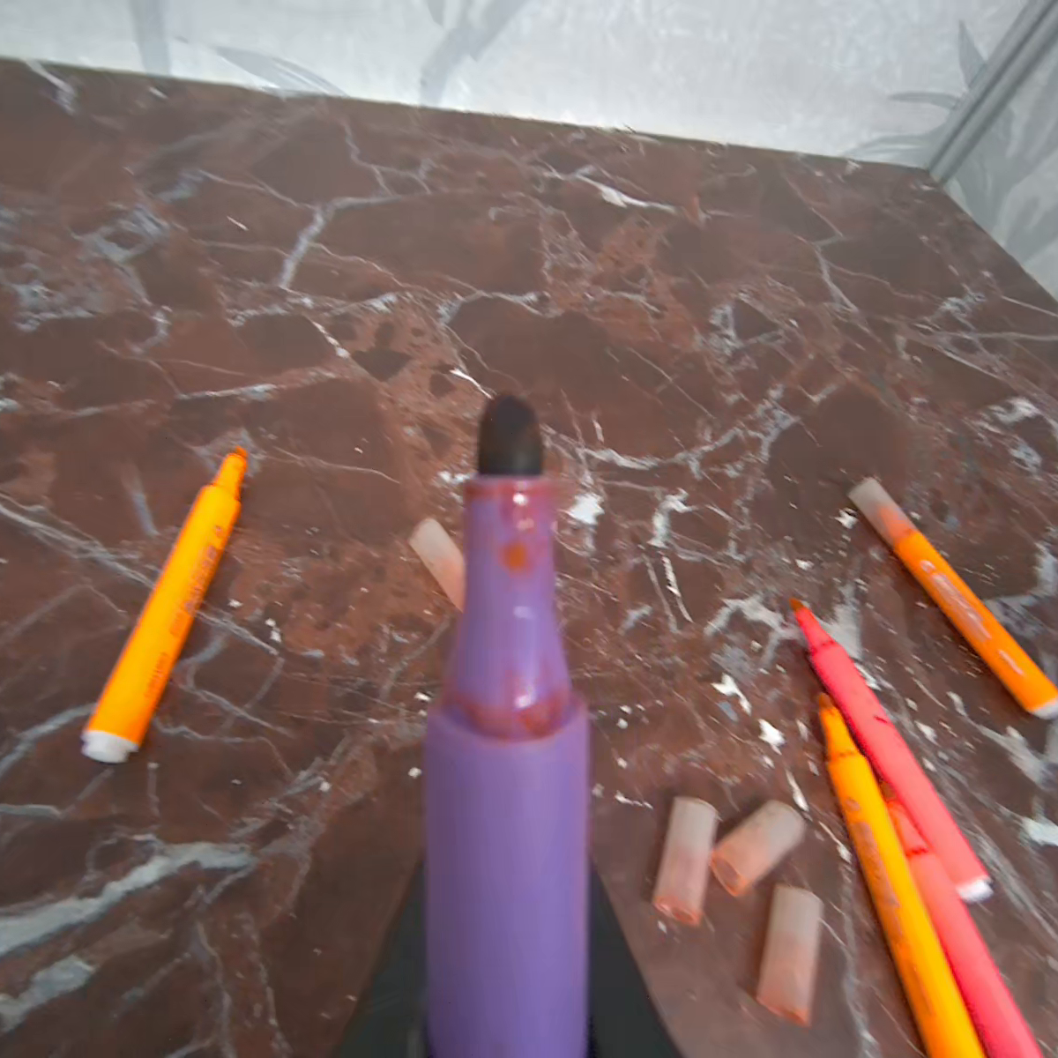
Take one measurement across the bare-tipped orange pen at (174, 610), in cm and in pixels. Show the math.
True span ≈ 11.8 cm
Endpoints: (101, 761), (247, 460)
Span in pixels = √((247 − 101)² + (761 − 460)²) = 335 px
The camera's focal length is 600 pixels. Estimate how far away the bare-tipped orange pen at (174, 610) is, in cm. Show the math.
Distance = focal length × true span ÷ span in pixels = 600 × 11.8 ÷ 335 = 21.1 cm
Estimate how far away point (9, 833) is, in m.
0.179
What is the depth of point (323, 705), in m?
0.219
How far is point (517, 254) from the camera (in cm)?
39.8
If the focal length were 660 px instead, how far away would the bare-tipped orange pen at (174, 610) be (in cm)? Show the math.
Distance = focal length × true span ÷ span in pixels = 660 × 11.8 ÷ 335 = 23.2 cm
